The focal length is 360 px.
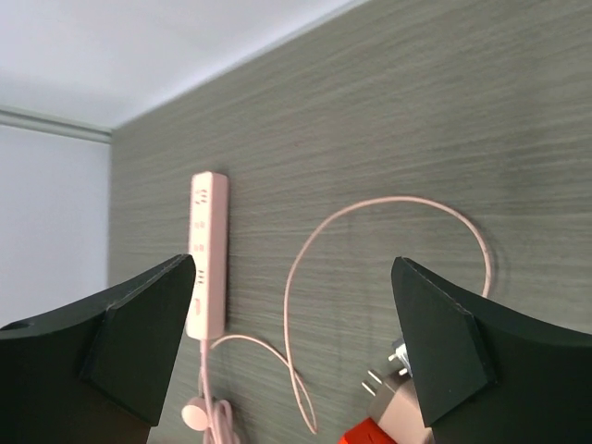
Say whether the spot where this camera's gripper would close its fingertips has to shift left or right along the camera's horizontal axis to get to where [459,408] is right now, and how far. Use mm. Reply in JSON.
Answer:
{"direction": "right", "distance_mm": 42}

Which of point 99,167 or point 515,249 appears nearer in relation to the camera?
point 515,249

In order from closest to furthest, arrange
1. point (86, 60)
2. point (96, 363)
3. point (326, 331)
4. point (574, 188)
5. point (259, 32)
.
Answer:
point (96, 363), point (574, 188), point (326, 331), point (259, 32), point (86, 60)

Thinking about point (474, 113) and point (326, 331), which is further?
point (326, 331)

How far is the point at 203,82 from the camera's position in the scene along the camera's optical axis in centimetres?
51.0

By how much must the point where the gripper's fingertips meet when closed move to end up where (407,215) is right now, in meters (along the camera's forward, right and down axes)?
(0.144, 0.092, -0.023)

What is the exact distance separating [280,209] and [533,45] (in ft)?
0.84

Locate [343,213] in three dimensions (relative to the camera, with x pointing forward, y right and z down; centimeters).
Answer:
(33.7, 4.3, -0.8)

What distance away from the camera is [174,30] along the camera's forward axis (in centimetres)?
39.8

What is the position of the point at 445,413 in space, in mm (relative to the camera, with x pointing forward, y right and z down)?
(95, 39, 51)

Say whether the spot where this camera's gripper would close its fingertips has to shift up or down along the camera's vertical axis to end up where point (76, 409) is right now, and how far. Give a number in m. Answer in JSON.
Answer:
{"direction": "down", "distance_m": 0.020}

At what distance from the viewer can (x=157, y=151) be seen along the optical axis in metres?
0.59

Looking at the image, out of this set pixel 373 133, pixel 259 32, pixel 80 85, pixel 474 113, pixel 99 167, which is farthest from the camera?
pixel 99 167

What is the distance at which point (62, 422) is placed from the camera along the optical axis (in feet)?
0.23

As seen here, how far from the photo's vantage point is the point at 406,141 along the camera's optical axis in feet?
0.97

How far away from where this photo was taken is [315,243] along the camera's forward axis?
358 millimetres

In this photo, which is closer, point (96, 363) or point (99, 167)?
point (96, 363)

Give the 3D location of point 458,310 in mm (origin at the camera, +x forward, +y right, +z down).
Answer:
(89, 40, 22)

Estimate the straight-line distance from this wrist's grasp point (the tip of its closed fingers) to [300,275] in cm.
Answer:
22.4

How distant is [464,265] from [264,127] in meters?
0.26

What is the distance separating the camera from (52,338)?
0.07 m

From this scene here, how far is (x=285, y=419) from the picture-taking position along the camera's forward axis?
377 mm

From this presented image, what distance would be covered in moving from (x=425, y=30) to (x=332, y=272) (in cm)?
22.0

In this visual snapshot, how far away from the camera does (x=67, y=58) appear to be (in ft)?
1.53

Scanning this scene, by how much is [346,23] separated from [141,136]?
441 mm

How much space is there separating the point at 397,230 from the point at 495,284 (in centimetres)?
8.3

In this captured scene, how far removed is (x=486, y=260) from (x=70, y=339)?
24.8 cm
